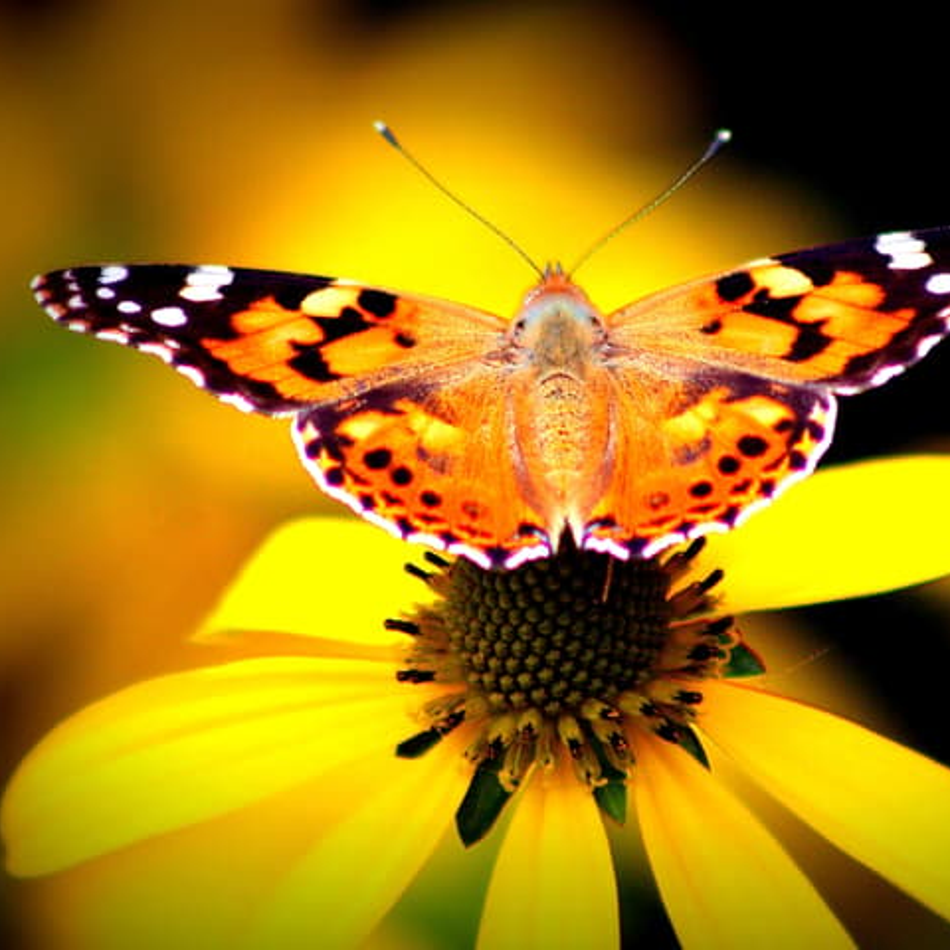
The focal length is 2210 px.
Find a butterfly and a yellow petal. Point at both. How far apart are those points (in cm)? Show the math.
Butterfly: pixel (563, 382), depth ≈ 12.2 cm
Yellow petal: pixel (192, 753), depth ≈ 11.6 cm
Difference across the image ≈ 2.8 cm
Depth difference = 12.2 − 11.6 = 0.6 cm
Straight-line distance = √(difference across the image² + depth difference²) = √(2.8² + 0.6²) = 2.9 cm
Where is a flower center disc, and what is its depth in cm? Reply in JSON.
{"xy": [557, 628], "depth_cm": 12.0}
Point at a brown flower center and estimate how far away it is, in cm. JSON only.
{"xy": [563, 665], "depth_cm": 11.9}
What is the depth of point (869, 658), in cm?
14.4
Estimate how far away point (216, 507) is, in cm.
15.0
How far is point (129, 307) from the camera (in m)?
0.12
